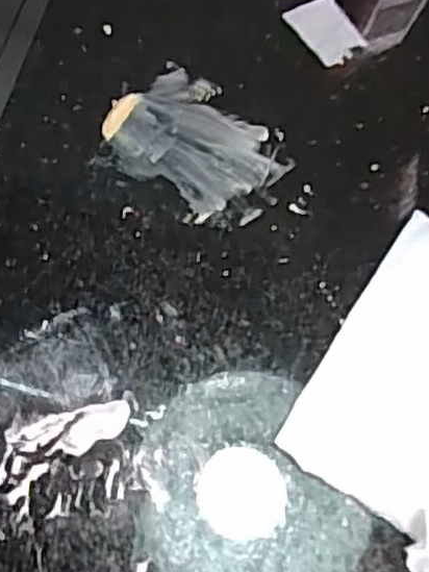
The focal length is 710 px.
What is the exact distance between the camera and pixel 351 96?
0.264m

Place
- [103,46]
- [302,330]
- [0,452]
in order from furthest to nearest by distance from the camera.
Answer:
[103,46] → [302,330] → [0,452]

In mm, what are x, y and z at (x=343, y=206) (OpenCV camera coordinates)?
(43, -28, 247)

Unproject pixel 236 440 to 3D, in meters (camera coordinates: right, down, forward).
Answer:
(0.006, 0.044, 0.214)

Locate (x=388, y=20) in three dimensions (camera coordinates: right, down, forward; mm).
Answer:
(70, -108, 288)

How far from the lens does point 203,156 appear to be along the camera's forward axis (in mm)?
244

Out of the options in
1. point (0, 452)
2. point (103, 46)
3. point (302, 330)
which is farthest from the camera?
point (103, 46)

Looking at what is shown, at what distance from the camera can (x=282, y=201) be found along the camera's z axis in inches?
9.58

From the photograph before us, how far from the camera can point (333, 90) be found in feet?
0.862

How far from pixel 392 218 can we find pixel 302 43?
7.6cm

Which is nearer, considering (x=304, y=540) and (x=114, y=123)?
(x=304, y=540)

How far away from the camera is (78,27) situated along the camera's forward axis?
0.829 feet

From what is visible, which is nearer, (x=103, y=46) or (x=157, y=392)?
(x=157, y=392)

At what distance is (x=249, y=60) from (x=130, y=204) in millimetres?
75

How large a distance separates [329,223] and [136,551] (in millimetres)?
118

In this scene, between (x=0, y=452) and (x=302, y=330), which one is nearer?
(x=0, y=452)

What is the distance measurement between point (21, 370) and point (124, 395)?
31 mm

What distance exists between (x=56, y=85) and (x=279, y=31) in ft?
0.294

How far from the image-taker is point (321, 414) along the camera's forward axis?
220mm

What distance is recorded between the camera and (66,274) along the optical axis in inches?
8.72

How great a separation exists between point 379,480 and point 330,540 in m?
0.022

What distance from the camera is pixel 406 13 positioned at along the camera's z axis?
288 mm

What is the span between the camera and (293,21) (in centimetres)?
27.2
